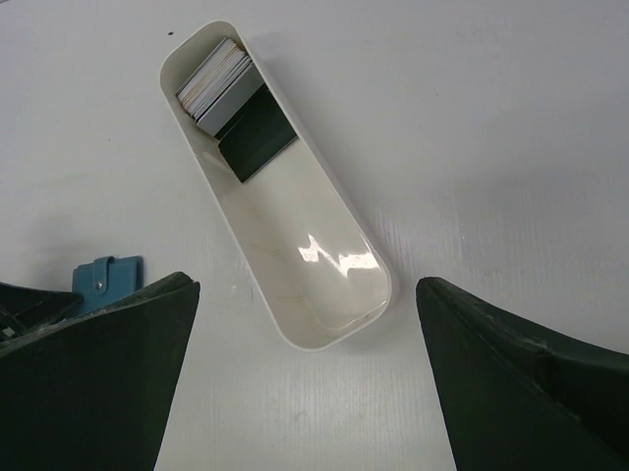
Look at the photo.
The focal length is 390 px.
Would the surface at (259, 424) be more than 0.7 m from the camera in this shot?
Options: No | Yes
No
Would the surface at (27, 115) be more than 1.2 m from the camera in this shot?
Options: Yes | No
No
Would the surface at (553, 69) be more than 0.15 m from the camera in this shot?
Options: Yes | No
Yes
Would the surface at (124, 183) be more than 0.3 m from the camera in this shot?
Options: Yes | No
Yes
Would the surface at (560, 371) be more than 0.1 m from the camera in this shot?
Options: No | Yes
No
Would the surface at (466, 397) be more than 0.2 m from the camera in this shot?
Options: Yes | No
No
